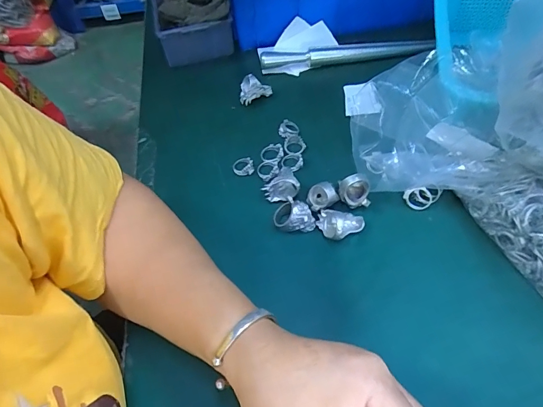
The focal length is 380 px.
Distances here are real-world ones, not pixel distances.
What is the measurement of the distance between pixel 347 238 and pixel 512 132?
0.149 metres

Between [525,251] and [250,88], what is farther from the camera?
[250,88]

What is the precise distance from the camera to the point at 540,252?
0.972 feet

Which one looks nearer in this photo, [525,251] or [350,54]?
[525,251]

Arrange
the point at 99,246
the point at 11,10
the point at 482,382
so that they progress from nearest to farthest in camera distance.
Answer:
the point at 99,246, the point at 482,382, the point at 11,10

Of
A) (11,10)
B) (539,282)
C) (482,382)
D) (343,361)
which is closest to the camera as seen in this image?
(343,361)

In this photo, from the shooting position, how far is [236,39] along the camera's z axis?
0.487m

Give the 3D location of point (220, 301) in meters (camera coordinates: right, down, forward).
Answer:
(-0.032, 0.061, 0.233)

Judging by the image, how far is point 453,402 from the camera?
10.60 inches

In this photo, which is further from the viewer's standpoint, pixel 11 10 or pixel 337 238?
pixel 11 10

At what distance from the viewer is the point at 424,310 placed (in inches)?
12.06

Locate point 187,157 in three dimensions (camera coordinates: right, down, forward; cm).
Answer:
(-9.3, -5.1, 40.9)

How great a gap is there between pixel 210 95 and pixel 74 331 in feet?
1.115

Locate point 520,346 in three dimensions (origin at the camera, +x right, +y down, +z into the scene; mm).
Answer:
(181, 104, 285)

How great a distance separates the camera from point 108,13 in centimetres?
226.9

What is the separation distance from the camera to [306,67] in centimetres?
47.3

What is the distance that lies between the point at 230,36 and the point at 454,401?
44.6 centimetres

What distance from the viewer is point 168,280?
24.6 centimetres

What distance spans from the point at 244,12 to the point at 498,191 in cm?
34.2

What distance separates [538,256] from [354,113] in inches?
8.69

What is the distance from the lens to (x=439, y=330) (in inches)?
11.69

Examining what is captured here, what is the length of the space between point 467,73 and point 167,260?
30.6 centimetres

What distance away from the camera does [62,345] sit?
0.618 feet
